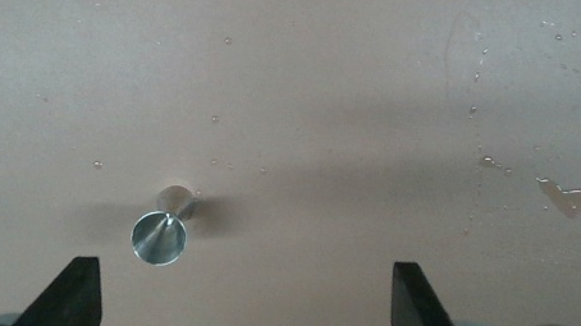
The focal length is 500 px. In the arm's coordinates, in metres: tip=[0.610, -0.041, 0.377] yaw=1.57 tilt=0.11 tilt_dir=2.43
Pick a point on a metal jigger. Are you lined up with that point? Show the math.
Metal jigger: pixel (159, 234)
Where the gripper would land: (245, 153)
Offset right in the picture ≈ -0.077 m
Offset up in the picture ≈ -0.057 m
Picture right, in the arm's axes = (cos(yaw), sin(yaw)) = (cos(1.57), sin(1.57)) = (0.001, 1.000)
Picture up, in the arm's axes = (-sin(yaw), cos(yaw)) = (-1.000, 0.001)
Move = offset right × picture right + offset up × picture up = -0.077 × (0.001, 1.000) + (-0.057) × (-1.000, 0.001) = (0.057, -0.077) m
New position = tip + move = (0.610, -0.041) + (0.057, -0.077) = (0.667, -0.118) m
Distance to move = √(0.057² + (-0.077)²) = 0.096 m
Lined up (within 0.02 m)? 0.096 ≥ 0.02, so no
